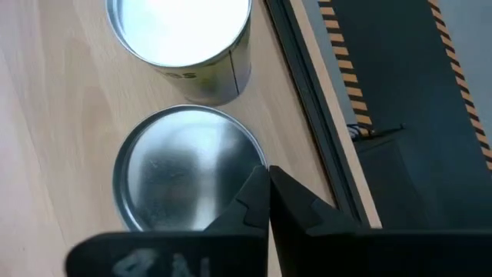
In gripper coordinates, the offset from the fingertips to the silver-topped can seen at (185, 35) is 38 millimeters to the left, 60 millimeters up and 25 millimeters forward.
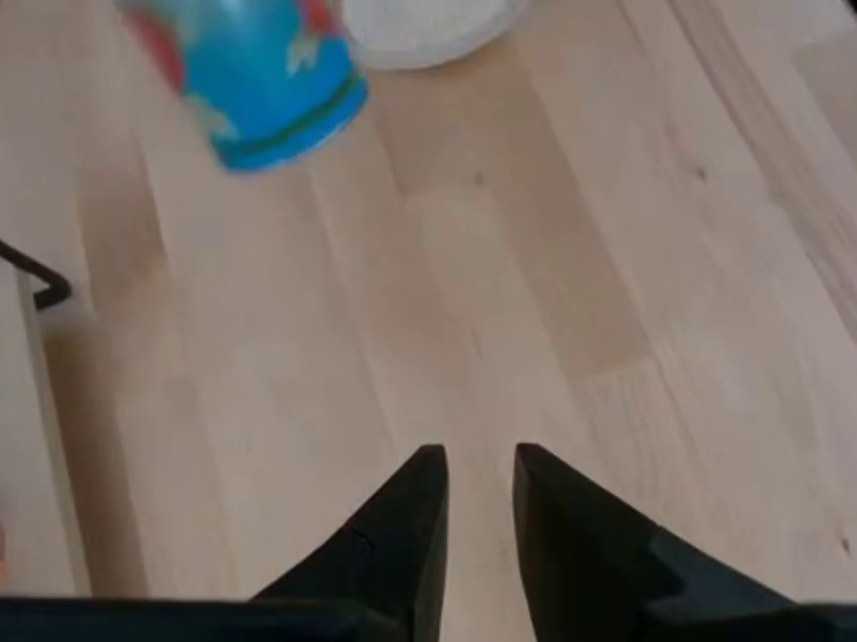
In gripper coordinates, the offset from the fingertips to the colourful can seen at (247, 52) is 66 millimeters to the left, 78 millimeters up and 131 millimeters forward.
